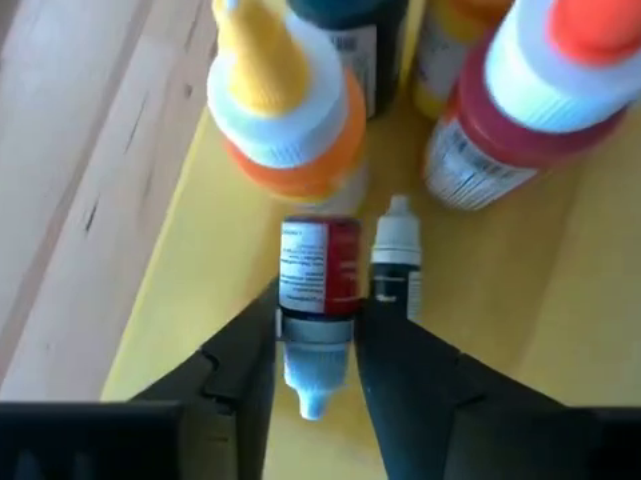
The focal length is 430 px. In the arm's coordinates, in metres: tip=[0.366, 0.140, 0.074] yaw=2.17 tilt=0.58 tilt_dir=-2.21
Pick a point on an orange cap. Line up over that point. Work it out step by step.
Orange cap: at (609, 27)
Spot straight below the gripper: (323, 319)
Offset right in the image ≈ 0.051 m
Offset up in the image ≈ 0.043 m
Image right, in the arm's axes = (cos(yaw), sin(yaw)) = (cos(2.17), sin(2.17)) = (-0.564, 0.826)
Image up, in the arm's axes = (-sin(yaw), cos(yaw)) = (-0.826, -0.564)
Move = offset right × image right + offset up × image up = 0.051 × (-0.564, 0.826) + 0.043 × (-0.826, -0.564) = (-0.064, 0.018) m
New position = tip + move = (0.366, 0.140) + (-0.064, 0.018) = (0.302, 0.158) m
Length of the move = √((-0.064)² + 0.018²) = 0.066 m
Lined up before moving (within 0.02 m)? 0.066 ≥ 0.02, so no
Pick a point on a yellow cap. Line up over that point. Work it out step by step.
Yellow cap: at (283, 99)
Spot straight below the gripper: (323, 319)
Offset right in the image ≈ -0.001 m
Offset up in the image ≈ 0.039 m
Image right, in the arm's axes = (cos(yaw), sin(yaw)) = (cos(2.17), sin(2.17)) = (-0.564, 0.826)
Image up, in the arm's axes = (-sin(yaw), cos(yaw)) = (-0.826, -0.564)
Move = offset right × image right + offset up × image up = -0.001 × (-0.564, 0.826) + 0.039 × (-0.826, -0.564) = (-0.032, -0.023) m
New position = tip + move = (0.366, 0.140) + (-0.032, -0.023) = (0.334, 0.117) m
Length of the move = √((-0.032)² + (-0.023)²) = 0.039 m
Lined up before moving (within 0.02 m)? 0.039 ≥ 0.02, so no
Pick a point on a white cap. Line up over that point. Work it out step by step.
White cap: at (315, 358)
Spot straight below the gripper: (323, 319)
Offset right in the image ≈ 0.000 m
Offset up in the image ≈ -0.009 m
Image right, in the arm's axes = (cos(yaw), sin(yaw)) = (cos(2.17), sin(2.17)) = (-0.564, 0.826)
Image up, in the arm's axes = (-sin(yaw), cos(yaw)) = (-0.826, -0.564)
Move = offset right × image right + offset up × image up = 0.000 × (-0.564, 0.826) + (-0.009) × (-0.826, -0.564) = (0.007, 0.005) m
New position = tip + move = (0.366, 0.140) + (0.007, 0.005) = (0.373, 0.145) m
Length of the move = √(0.007² + 0.005²) = 0.009 m
Lined up before moving (within 0.02 m)? 0.009 < 0.02, so yes
